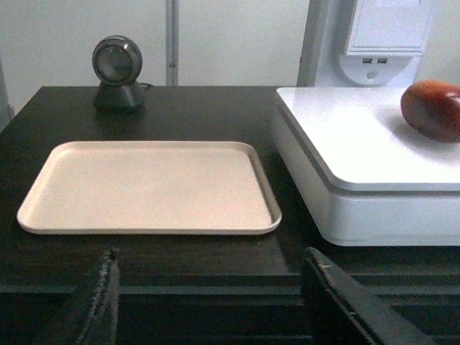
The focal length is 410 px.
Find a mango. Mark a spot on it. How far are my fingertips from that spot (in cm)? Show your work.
Where the fingertips would meet: at (207, 272), depth ≈ 10.0 cm
Mango: at (444, 110), depth ≈ 41.9 cm
Forward = object depth − fingertip depth = 41.9 − 10.0 = 31.9 cm
Right of the fingertips ≈ 27.0 cm
Down from the fingertips ≈ -9.3 cm
Total distance = √(forward² + right² + down²) = √(31.9² + 27.0² + (-9.3)²) = 42.8 cm
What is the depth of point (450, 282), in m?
0.397
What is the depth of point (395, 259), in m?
0.410
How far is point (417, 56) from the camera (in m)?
0.637
